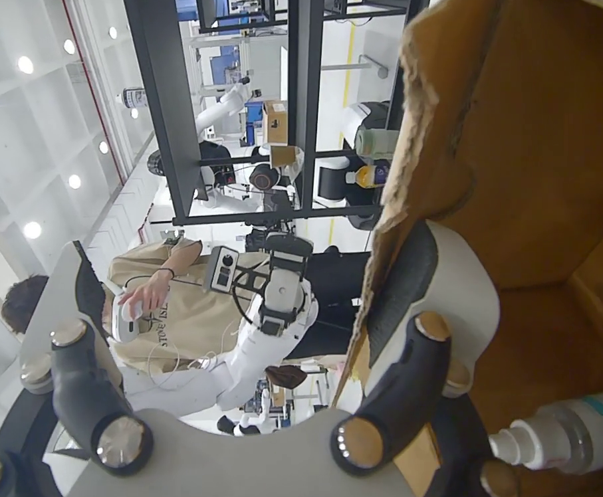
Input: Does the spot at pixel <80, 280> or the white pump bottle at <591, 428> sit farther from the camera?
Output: the white pump bottle at <591, 428>
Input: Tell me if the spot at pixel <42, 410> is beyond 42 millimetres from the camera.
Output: yes
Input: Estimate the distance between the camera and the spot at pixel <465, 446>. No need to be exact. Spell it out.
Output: seventy-nine millimetres
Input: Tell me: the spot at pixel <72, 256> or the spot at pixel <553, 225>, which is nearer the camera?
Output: the spot at pixel <72, 256>
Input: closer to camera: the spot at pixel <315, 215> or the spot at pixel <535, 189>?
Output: the spot at pixel <535, 189>
